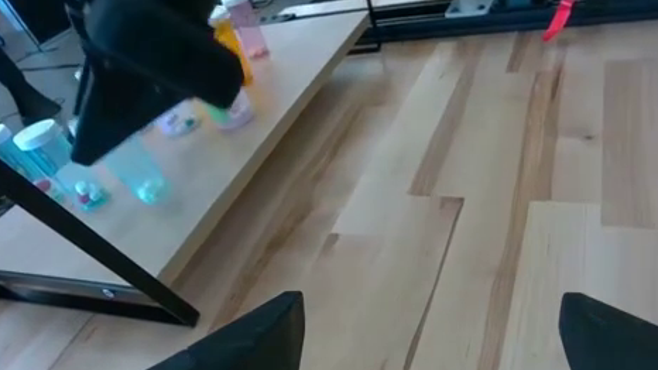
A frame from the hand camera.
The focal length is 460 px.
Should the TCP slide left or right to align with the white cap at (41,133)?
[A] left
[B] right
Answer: [A]
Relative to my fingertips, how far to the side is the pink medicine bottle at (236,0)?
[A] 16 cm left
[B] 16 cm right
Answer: [A]
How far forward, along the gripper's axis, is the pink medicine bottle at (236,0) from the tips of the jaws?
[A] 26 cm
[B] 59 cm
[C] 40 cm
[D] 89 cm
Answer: [C]
